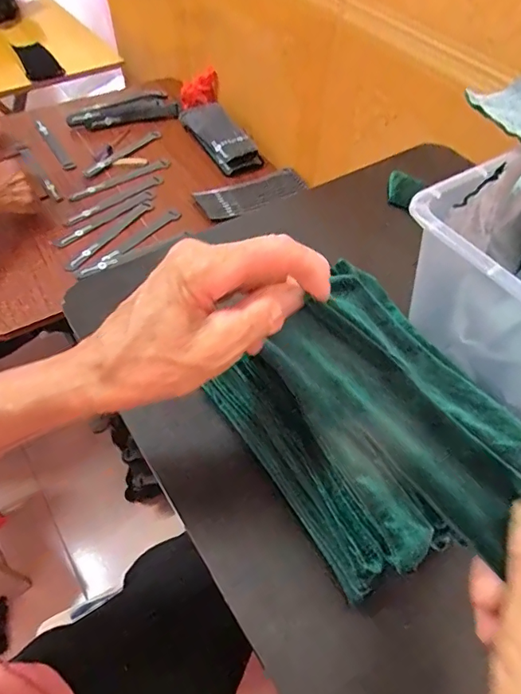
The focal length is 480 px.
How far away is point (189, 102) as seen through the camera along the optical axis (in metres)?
1.07

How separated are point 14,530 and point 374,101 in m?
1.09

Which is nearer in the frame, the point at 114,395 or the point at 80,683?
the point at 114,395

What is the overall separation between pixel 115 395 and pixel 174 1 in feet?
4.22

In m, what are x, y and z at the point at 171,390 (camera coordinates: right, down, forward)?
(-0.042, 0.021, 0.227)

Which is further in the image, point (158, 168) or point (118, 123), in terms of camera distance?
point (118, 123)

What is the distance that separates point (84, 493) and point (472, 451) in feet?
3.47

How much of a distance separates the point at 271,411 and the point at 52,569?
0.95m

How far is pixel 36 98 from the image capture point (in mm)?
1259

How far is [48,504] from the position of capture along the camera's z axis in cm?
107.2

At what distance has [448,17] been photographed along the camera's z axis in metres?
0.53

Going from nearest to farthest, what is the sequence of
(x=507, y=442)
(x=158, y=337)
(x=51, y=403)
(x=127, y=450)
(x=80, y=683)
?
(x=158, y=337) < (x=51, y=403) < (x=507, y=442) < (x=80, y=683) < (x=127, y=450)

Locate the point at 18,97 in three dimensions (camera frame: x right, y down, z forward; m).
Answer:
(-0.638, -0.659, 1.265)

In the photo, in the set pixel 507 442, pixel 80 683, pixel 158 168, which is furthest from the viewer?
pixel 158 168

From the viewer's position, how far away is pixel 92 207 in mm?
875

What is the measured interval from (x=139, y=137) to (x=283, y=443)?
0.93m

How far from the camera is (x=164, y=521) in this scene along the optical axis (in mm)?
1092

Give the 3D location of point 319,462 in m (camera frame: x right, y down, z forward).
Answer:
(0.036, 0.070, 0.292)

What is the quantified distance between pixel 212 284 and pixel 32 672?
373 millimetres

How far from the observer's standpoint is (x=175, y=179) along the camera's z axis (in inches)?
36.51

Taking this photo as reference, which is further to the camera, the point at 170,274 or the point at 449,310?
the point at 449,310

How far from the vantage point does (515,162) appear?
32.7cm

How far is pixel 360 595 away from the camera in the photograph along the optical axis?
275 millimetres
